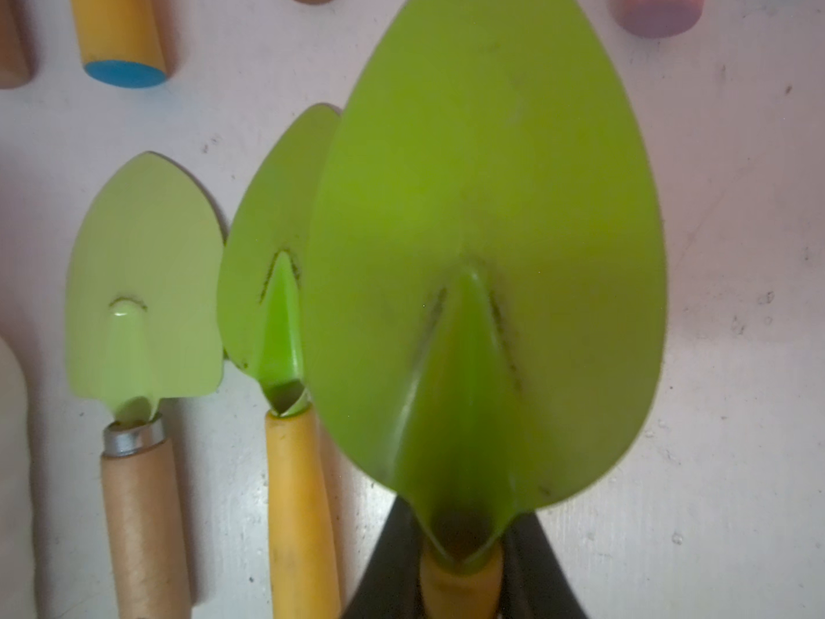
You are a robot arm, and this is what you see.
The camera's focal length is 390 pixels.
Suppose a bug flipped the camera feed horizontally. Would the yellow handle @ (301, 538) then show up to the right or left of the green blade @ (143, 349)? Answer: left
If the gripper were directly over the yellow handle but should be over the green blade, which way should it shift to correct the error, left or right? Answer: left
